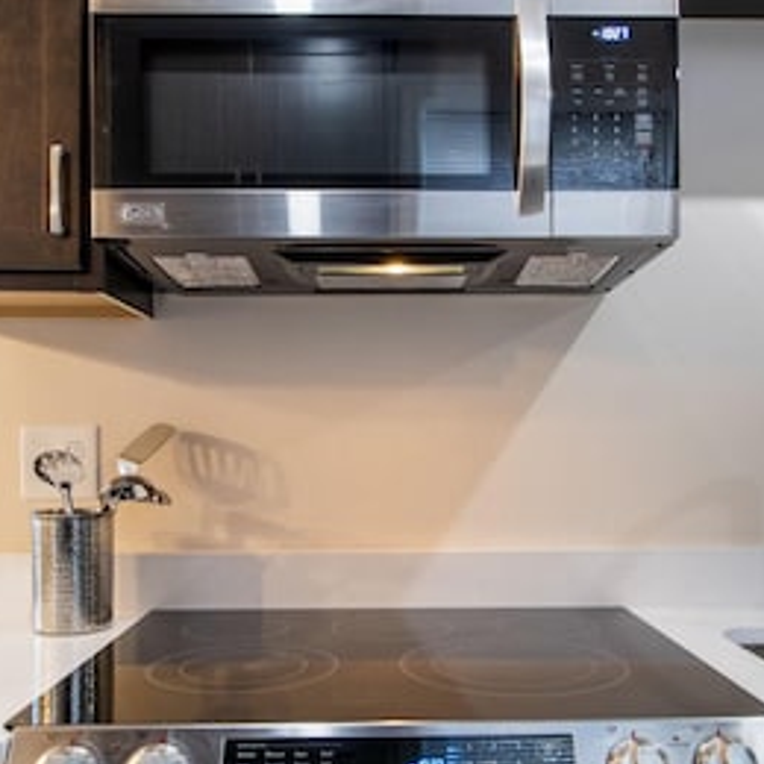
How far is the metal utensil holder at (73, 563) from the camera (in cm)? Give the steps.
Edge pixels: (73, 507), (74, 636)
True span ~ 20.3 cm
Span in pixels = sqrt((74 - 73)**2 + (636 - 507)**2) = 129 px
Focal length ~ 920 px
Depth = focal length * true span / span in pixels = 920 * 20.3 / 129 = 144.8 cm
